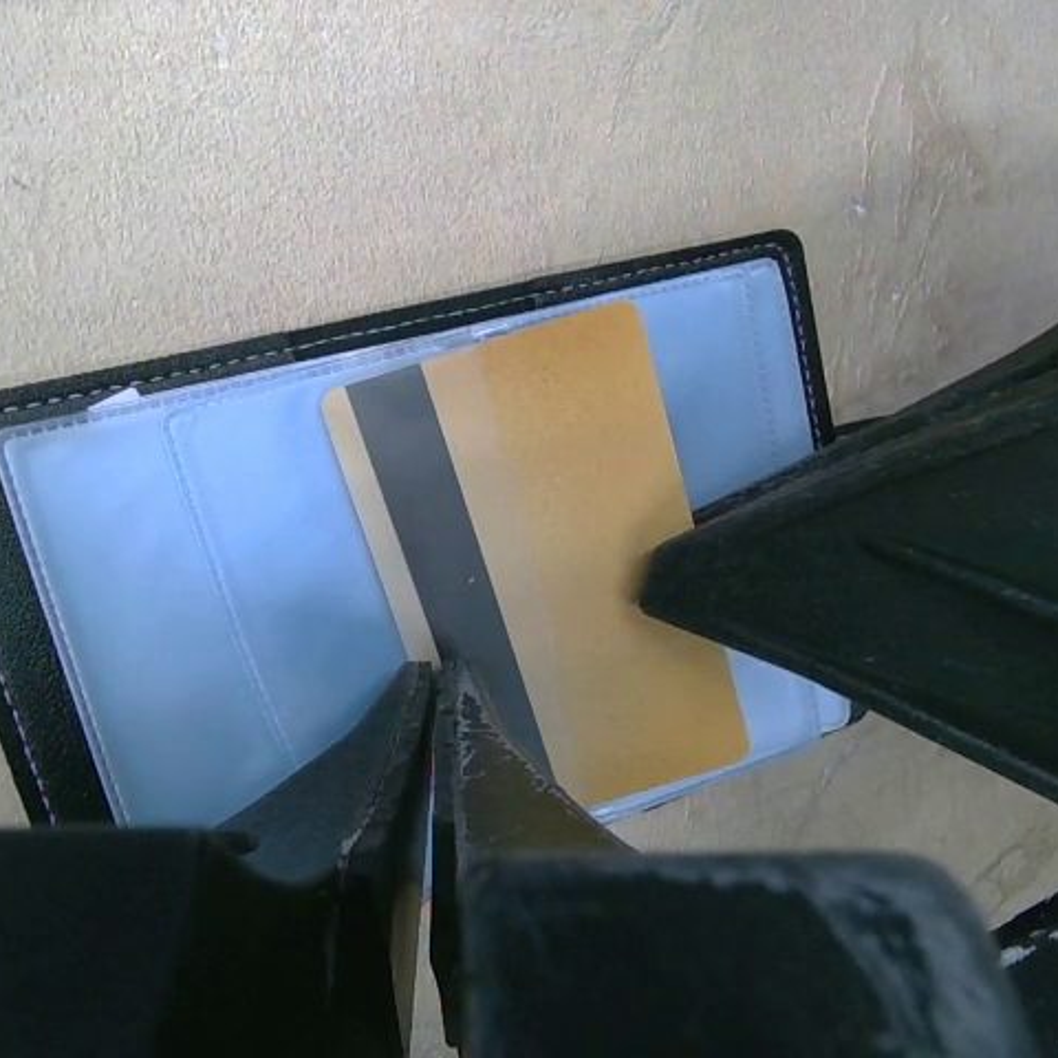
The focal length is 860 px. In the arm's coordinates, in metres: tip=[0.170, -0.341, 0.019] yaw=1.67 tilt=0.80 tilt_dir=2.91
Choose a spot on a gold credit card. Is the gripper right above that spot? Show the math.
Gold credit card: pixel (508, 463)
Going straight down, the gripper lands at: (424, 671)
Error right in the image ≈ 0.011 m
Error up in the image ≈ 0.037 m
Image right, in the arm's axes = (cos(yaw), sin(yaw)) = (cos(1.67), sin(1.67)) = (-0.099, 0.995)
Image up, in the arm's axes = (-sin(yaw), cos(yaw)) = (-0.995, -0.099)
Move = error right × image right + error up × image up = 0.011 × (-0.099, 0.995) + 0.037 × (-0.995, -0.099) = (-0.038, 0.007) m
New position = tip + move = (0.170, -0.341) + (-0.038, 0.007) = (0.132, -0.334) m
Distance to move = √((-0.038)² + 0.007²) = 0.039 m
Lined up (within 0.02 m)? 0.039 ≥ 0.02, so no
